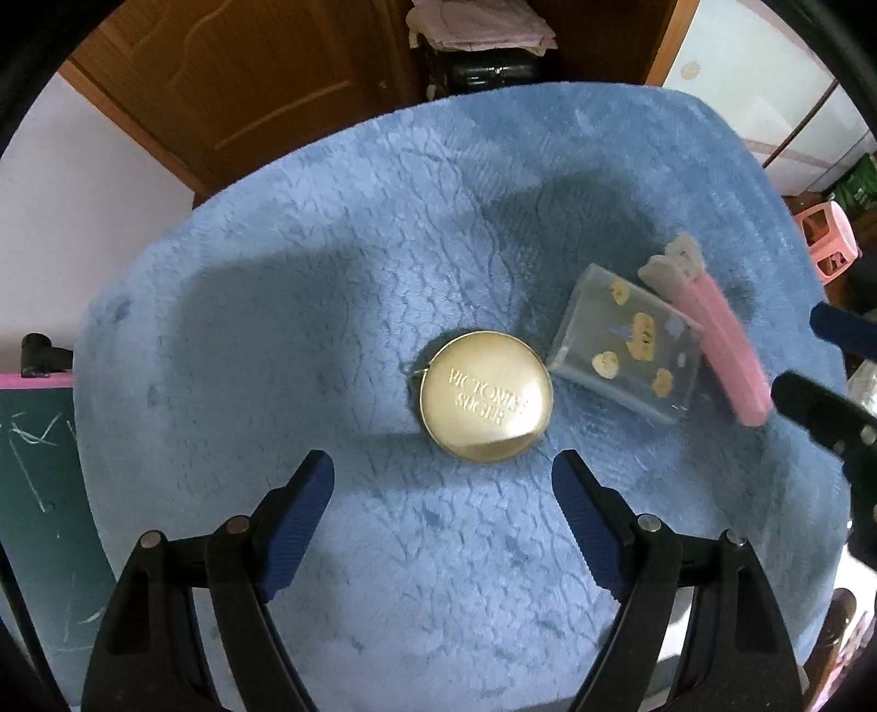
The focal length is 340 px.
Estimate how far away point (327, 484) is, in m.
0.106
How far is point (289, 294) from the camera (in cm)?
16.1
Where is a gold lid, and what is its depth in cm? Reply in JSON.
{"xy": [485, 389], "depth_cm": 13.0}
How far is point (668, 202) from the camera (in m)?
0.148
